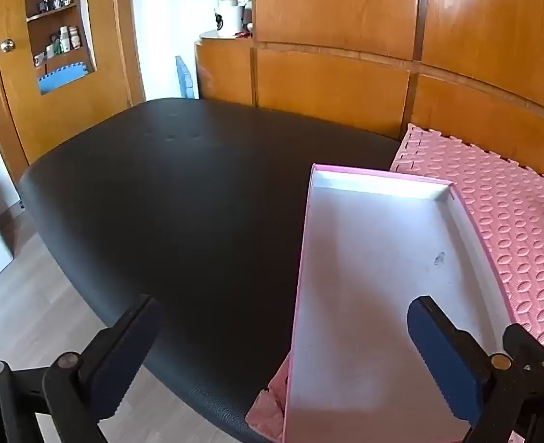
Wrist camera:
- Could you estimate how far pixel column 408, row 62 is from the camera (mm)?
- Around 476 mm
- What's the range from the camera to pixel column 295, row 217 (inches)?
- Around 14.7 in
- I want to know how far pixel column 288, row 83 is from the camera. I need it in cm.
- Around 64.7 cm
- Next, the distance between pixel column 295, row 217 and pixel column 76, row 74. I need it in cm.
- Around 201.2 cm
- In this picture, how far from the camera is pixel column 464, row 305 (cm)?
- Around 22.6 cm
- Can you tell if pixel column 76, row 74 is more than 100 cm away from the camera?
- Yes
